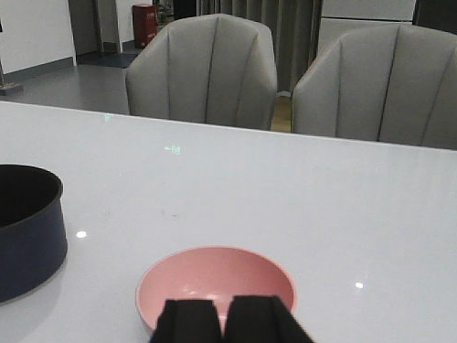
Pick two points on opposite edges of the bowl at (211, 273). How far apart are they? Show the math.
Physical span ~ 13.5 cm
Edges: (136, 291), (291, 283)
Span in the image = sqrt((291 - 136)**2 + (291 - 283)**2) = 155 px
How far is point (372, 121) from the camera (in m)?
1.263
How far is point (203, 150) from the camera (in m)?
0.832
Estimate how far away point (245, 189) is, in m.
0.687
